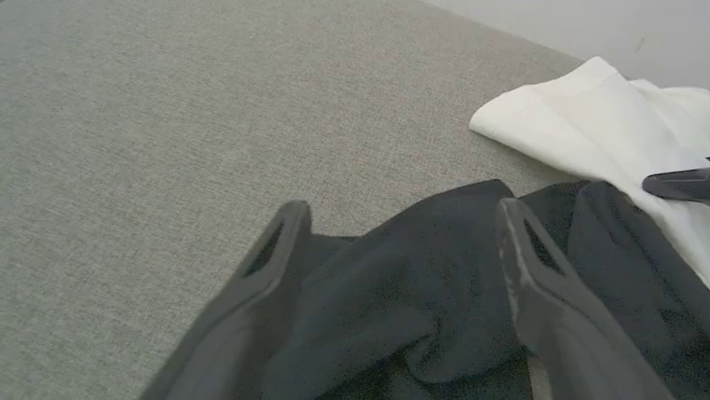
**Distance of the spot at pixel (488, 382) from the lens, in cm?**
I'd estimate 18.1 cm.

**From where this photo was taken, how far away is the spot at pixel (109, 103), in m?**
That's 0.260 m.

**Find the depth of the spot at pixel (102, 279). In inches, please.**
About 7.8 in from the camera.

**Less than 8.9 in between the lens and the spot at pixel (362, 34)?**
nope

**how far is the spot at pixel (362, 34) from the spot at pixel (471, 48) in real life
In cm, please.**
About 9.5 cm apart.

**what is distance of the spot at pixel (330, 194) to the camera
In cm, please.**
About 23.1 cm.

